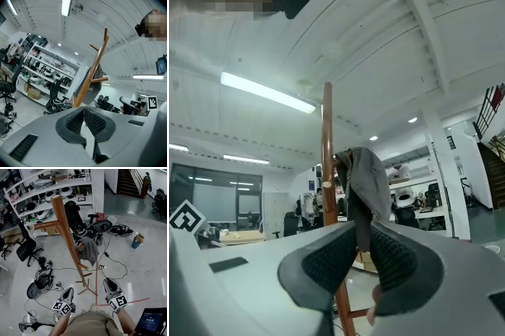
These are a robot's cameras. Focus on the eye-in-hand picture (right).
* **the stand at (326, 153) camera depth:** 12.7 inches.
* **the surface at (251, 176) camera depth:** 186.3 inches.
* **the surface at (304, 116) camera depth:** 92.2 inches.
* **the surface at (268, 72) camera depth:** 51.8 inches.
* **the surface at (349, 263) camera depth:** 4.0 inches.
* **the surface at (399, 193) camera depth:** 73.9 inches.
